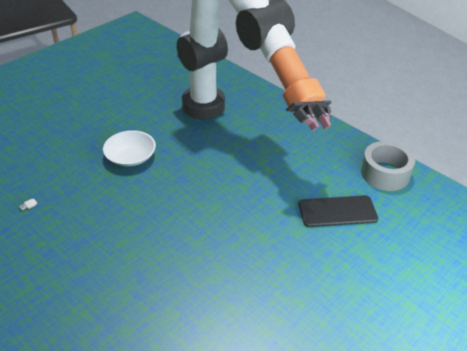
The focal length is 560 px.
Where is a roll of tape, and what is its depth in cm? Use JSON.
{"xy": [390, 156], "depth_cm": 119.6}
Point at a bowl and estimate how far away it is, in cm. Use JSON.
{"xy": [129, 148], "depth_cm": 122.7}
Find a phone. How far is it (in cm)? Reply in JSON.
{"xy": [338, 210], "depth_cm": 109.0}
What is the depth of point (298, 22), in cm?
356.0
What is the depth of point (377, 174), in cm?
112.9
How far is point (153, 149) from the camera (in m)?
1.187
